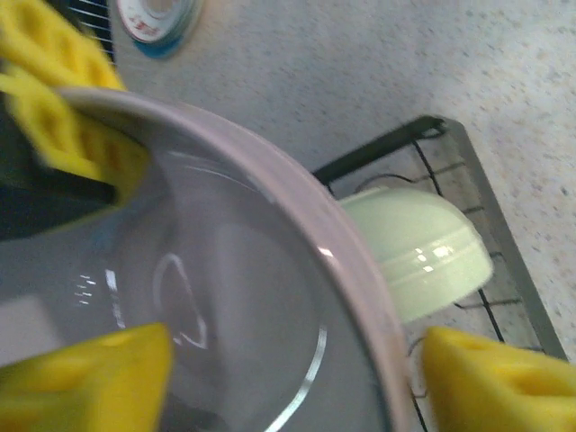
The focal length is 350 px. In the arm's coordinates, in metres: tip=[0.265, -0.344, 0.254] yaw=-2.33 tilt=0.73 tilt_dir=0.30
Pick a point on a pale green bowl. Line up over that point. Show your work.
Pale green bowl: at (423, 247)
Going straight down, the gripper lands at: (428, 260)
Gap right in the image ≈ -0.003 m
Gap up in the image ≈ 0.006 m
Image right, in the arm's axes = (cos(yaw), sin(yaw)) = (cos(-2.33), sin(-2.33)) = (-0.688, -0.725)
Image up, in the arm's axes = (-sin(yaw), cos(yaw)) = (0.725, -0.688)
Move = gap right * image right + gap up * image up = -0.003 * (-0.688, -0.725) + 0.006 * (0.725, -0.688) = (0.006, -0.002) m
Goal = tip + move = (0.265, -0.344) + (0.006, -0.002) = (0.271, -0.346) m
Length of the move = sqrt(0.006^2 + (-0.002)^2) = 0.006 m
Lined up before the move (within 0.02 m)? 0.006 < 0.02, so yes
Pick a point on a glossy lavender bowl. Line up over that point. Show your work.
Glossy lavender bowl: at (225, 279)
Going straight down, the gripper lands at: (428, 260)
Gap right in the image ≈ -0.046 m
Gap up in the image ≈ 0.005 m (measured parallel to the ground, though from here the point appears below the landing spot)
Image right, in the arm's axes = (cos(yaw), sin(yaw)) = (cos(-2.33), sin(-2.33)) = (-0.688, -0.725)
Image up, in the arm's axes = (-sin(yaw), cos(yaw)) = (0.725, -0.688)
Move = gap right * image right + gap up * image up = -0.046 * (-0.688, -0.725) + 0.005 * (0.725, -0.688) = (0.035, 0.030) m
Goal = tip + move = (0.265, -0.344) + (0.035, 0.030) = (0.300, -0.314) m
Length of the move = sqrt(0.035^2 + 0.030^2) = 0.046 m
Lined up before the move (within 0.02 m)? 0.046 >= 0.02, so no
